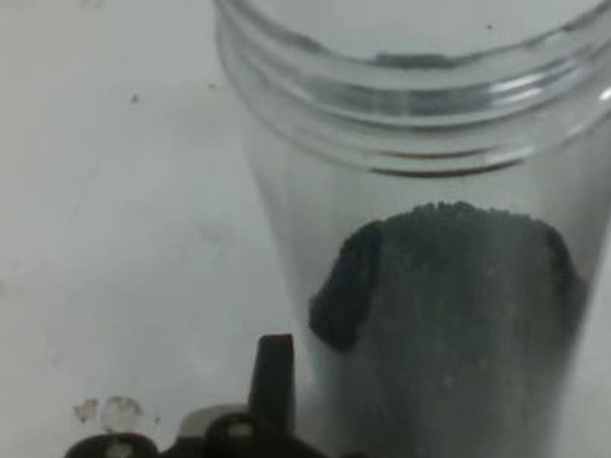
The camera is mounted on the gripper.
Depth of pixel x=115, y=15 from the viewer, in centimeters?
37.5

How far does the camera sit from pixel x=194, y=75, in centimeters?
35.1

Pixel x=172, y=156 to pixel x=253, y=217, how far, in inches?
1.7

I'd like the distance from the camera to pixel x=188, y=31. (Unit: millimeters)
365

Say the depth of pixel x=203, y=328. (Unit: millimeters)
290

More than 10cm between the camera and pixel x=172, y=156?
Yes

